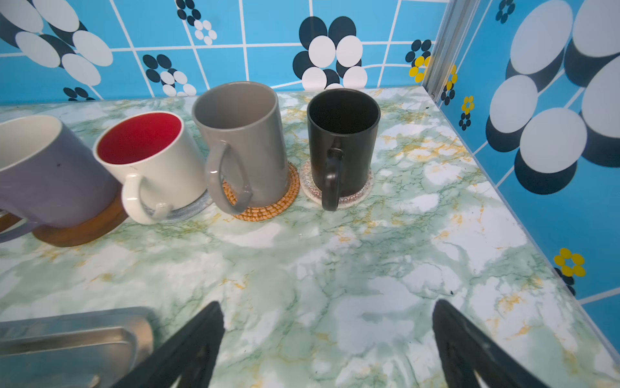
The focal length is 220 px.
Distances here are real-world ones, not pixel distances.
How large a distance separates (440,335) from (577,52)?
0.360 metres

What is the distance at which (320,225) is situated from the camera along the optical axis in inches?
10.47

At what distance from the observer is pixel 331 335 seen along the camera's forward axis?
20.0 centimetres

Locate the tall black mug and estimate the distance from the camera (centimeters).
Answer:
(342,148), 21.9 centimeters

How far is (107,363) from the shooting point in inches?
7.30

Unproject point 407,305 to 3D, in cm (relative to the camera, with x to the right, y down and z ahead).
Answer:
(7.9, 10.9, 21.5)

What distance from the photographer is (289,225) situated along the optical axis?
0.266 metres

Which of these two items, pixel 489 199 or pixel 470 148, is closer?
pixel 489 199

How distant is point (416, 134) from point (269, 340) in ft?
1.127

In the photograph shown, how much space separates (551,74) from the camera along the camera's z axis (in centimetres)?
27.9

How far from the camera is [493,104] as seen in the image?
1.198 ft

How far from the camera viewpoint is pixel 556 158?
10.90 inches

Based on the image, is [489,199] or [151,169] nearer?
[151,169]

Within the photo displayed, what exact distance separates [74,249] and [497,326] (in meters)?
0.455

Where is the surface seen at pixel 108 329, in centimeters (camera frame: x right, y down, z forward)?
(-19.4, 11.8, 19.2)

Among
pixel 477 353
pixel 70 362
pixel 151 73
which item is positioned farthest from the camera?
pixel 151 73

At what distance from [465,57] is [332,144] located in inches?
15.05

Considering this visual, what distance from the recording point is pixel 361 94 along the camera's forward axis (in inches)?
9.94
